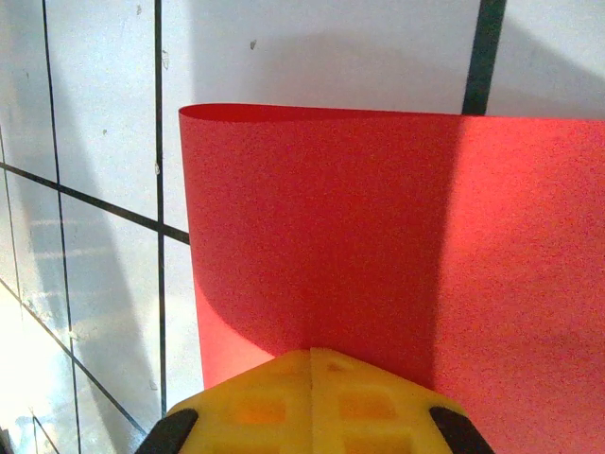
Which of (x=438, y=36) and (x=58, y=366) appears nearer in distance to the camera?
(x=438, y=36)

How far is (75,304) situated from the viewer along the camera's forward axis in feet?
0.663

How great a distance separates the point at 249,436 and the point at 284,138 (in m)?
0.056

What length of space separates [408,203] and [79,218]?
6.76 inches

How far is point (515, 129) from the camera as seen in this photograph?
2.15 inches

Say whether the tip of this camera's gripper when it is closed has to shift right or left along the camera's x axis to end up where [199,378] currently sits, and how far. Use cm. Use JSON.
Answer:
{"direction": "left", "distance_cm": 3.8}

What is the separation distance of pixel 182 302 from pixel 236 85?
0.247ft

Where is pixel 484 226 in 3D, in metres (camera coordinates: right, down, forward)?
(0.029, -0.001, 0.060)

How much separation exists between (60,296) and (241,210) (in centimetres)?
18.5

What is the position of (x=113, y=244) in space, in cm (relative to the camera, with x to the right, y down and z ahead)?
(-8.1, 0.6, 16.0)

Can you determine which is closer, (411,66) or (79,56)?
(411,66)

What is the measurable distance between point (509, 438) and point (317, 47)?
0.086 meters

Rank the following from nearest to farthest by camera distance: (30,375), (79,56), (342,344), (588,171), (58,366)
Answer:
(588,171), (342,344), (79,56), (58,366), (30,375)

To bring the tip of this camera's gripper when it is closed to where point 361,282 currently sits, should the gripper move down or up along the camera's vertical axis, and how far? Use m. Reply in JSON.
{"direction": "up", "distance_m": 0.024}

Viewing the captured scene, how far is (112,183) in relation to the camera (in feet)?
0.503

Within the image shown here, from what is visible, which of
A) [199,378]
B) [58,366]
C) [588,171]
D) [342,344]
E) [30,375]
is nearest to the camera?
[588,171]

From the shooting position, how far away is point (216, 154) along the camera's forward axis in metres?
0.093

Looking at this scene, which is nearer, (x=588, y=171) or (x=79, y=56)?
(x=588, y=171)

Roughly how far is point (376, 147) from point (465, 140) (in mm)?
15

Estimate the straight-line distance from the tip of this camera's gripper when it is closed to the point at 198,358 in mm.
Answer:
53

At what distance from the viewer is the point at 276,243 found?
0.087 meters

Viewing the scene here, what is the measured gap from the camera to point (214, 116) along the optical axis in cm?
9.4

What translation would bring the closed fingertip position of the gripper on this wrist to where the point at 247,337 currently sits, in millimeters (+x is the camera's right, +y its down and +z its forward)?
(-17, -5, 10)

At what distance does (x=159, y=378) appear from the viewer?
5.94 inches

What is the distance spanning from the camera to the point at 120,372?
0.175 meters

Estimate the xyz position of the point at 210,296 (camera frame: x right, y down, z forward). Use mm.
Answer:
(-27, 19, 110)

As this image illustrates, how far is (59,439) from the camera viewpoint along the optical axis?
10.32 inches
